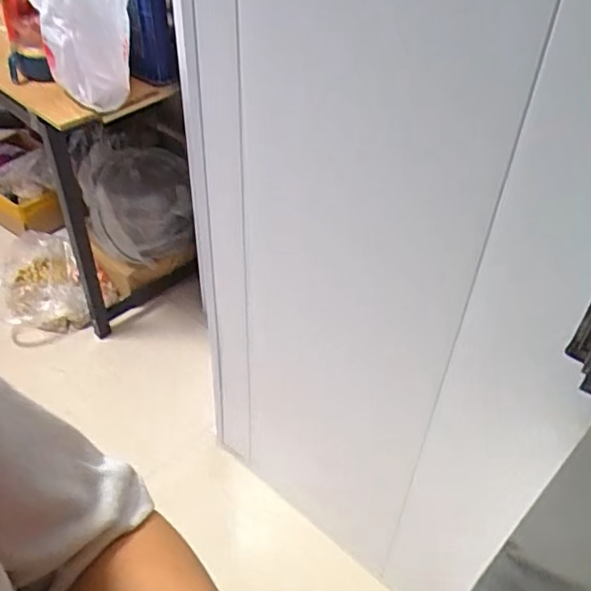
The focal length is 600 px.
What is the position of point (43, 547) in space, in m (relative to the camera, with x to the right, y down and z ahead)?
(-0.114, 0.114, 0.265)

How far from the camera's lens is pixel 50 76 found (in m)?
1.464

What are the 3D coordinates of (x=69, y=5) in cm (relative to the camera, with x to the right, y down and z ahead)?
(-48.8, -62.4, 128.1)

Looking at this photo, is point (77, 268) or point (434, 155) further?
point (77, 268)

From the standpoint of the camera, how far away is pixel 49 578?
0.271m

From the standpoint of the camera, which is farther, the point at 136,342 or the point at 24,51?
the point at 136,342

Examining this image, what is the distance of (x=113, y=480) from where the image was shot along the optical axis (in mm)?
309

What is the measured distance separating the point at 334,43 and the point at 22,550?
1.993 ft

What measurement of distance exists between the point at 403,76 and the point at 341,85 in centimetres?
11.6

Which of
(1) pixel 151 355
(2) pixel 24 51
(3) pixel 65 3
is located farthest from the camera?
(1) pixel 151 355

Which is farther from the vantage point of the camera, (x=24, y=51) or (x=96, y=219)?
(x=96, y=219)

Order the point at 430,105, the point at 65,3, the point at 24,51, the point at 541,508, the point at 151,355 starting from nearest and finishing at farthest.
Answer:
the point at 541,508
the point at 430,105
the point at 65,3
the point at 24,51
the point at 151,355

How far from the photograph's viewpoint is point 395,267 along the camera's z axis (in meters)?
1.184

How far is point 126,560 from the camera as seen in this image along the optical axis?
279 mm

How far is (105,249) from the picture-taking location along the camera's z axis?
1968 millimetres

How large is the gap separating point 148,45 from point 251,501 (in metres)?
1.221

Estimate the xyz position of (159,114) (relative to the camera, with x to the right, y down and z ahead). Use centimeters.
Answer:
(-47.1, -62.3, 206.9)

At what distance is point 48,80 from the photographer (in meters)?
1.479

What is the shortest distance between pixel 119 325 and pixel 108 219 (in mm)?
345

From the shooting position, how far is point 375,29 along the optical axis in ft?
1.962

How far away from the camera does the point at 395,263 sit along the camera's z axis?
1.173m

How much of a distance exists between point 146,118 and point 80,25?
807 millimetres

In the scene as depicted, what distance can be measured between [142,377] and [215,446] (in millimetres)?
370
